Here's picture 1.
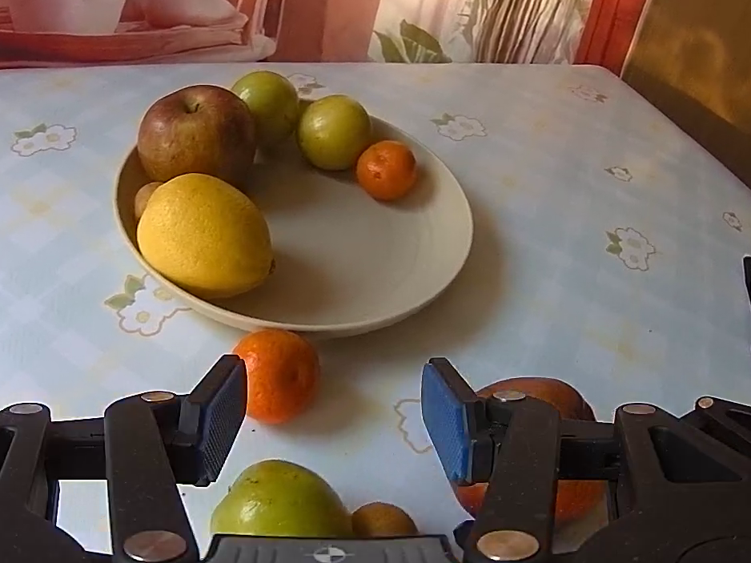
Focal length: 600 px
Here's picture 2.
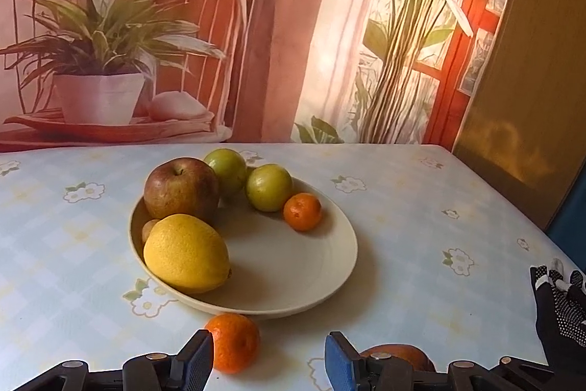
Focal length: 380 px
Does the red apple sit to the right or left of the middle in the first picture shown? Left
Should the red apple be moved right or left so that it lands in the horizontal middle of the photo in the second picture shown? Right
